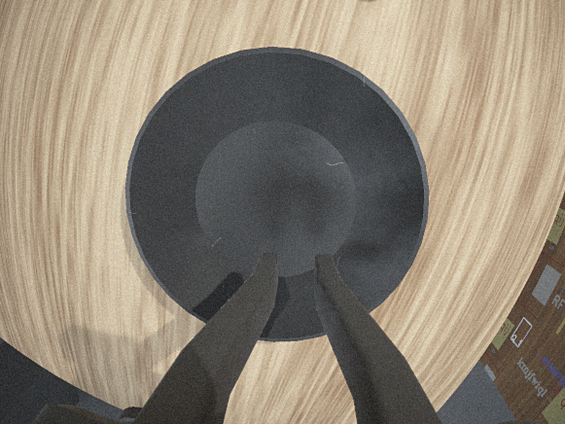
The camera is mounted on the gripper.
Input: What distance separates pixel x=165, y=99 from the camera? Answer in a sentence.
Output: I'd estimate 13.6cm.
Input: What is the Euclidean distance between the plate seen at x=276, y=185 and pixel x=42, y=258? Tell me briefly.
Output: Somewhere around 21.9cm.
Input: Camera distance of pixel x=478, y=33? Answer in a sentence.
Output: It's 13.4cm away.
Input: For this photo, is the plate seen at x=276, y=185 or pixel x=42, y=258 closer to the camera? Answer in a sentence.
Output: That would be the plate seen at x=276, y=185.
